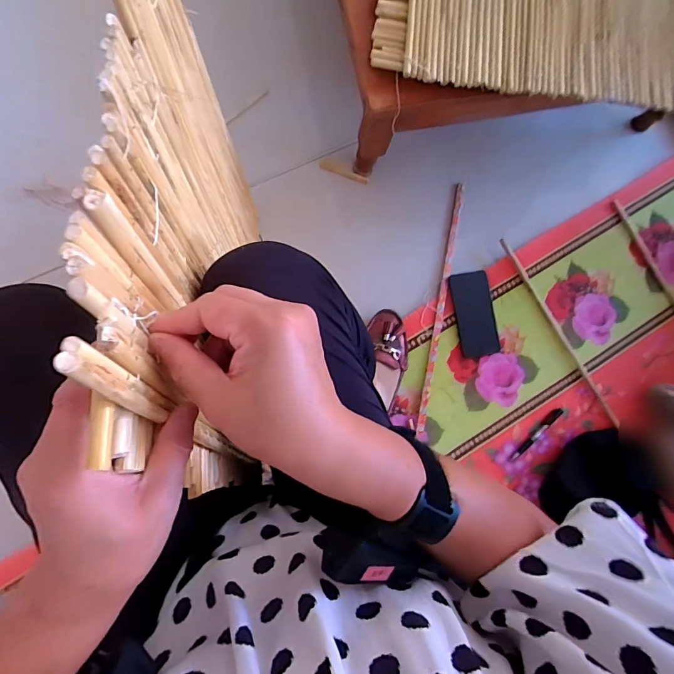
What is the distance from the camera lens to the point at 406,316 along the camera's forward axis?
0.750 metres

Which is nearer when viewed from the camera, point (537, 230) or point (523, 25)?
point (523, 25)

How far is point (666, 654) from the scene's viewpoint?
0.626 feet

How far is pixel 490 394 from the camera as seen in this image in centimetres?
74.3

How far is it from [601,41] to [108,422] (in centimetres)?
71.1

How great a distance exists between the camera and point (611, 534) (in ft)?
0.841

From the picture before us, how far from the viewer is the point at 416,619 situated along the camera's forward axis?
0.232m

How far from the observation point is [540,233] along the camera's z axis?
781mm

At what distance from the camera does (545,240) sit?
0.768 metres

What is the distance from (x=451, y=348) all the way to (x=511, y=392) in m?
0.137

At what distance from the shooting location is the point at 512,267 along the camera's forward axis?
741mm

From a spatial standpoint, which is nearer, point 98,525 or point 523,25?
point 98,525

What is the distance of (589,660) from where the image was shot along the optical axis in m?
0.193

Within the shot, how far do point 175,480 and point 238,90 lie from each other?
111.9 cm

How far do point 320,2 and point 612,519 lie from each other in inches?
42.19

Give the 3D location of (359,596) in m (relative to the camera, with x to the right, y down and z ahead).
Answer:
(0.015, 0.173, 0.264)

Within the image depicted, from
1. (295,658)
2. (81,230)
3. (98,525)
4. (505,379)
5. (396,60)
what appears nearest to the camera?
(81,230)

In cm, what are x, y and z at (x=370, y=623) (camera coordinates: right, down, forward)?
(2.0, 17.3, 23.7)

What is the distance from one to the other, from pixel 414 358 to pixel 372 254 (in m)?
0.248

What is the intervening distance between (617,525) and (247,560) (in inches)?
10.33

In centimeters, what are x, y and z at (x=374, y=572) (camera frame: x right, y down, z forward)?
(2.5, 15.6, 26.0)

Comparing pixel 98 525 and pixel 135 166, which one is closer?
pixel 98 525

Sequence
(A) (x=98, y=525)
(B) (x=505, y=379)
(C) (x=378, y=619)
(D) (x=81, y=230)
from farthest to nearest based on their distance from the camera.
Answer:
1. (B) (x=505, y=379)
2. (C) (x=378, y=619)
3. (A) (x=98, y=525)
4. (D) (x=81, y=230)
